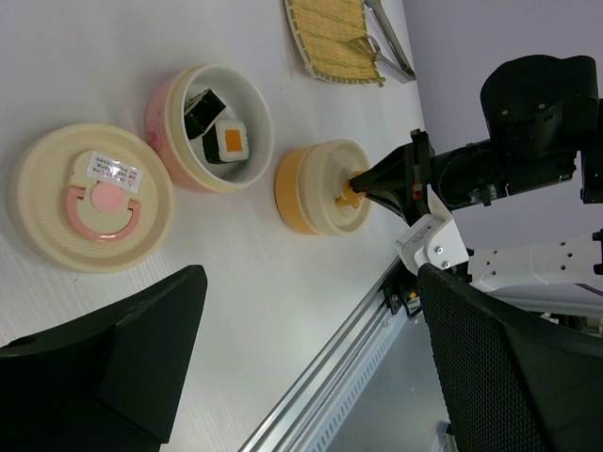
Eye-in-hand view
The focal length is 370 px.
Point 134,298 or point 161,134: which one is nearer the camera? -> Point 134,298
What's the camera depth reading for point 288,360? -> 47.0 cm
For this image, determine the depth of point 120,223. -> 28.9 cm
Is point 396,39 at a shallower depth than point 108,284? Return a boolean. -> False
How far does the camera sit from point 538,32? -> 70.4 cm
